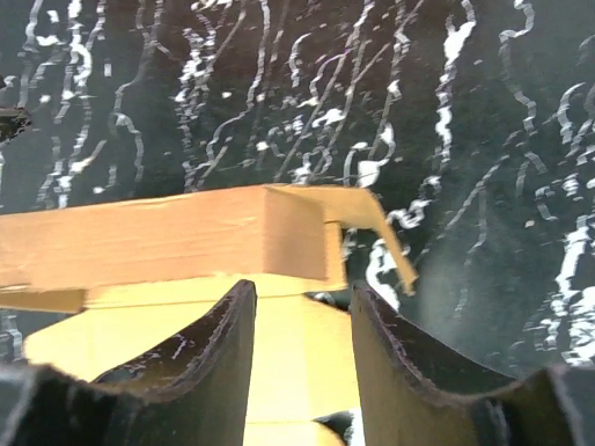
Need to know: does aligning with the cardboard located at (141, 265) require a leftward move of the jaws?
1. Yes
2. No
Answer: 1
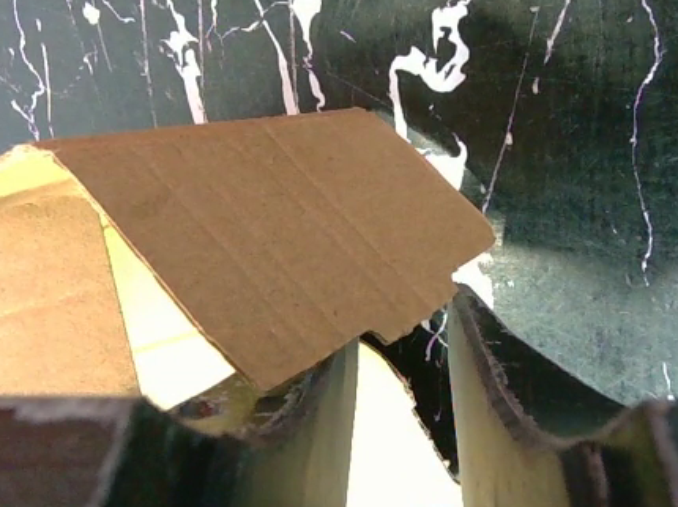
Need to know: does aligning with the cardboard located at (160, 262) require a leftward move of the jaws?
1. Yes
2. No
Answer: 1
